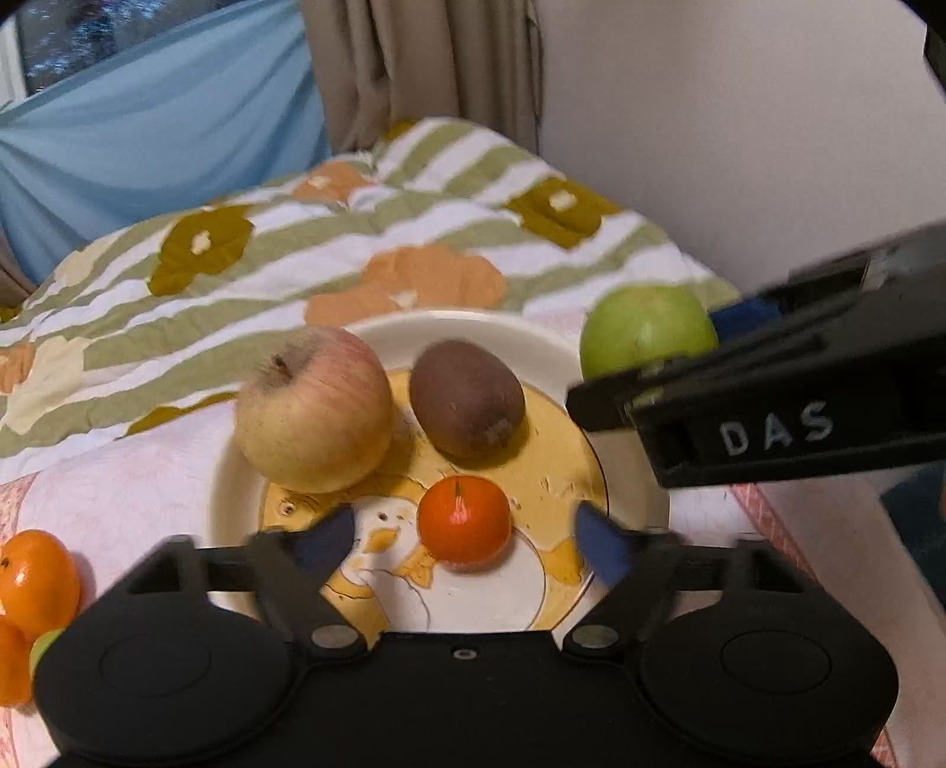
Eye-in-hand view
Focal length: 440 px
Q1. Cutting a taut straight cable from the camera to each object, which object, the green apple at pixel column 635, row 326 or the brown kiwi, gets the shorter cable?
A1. The green apple

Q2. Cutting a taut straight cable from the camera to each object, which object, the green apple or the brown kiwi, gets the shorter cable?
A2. The green apple

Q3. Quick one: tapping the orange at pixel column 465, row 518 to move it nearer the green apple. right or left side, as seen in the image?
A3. Left

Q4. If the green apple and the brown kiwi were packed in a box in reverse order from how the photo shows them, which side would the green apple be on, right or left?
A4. Left

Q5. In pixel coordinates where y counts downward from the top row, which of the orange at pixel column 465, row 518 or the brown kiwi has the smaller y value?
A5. The brown kiwi

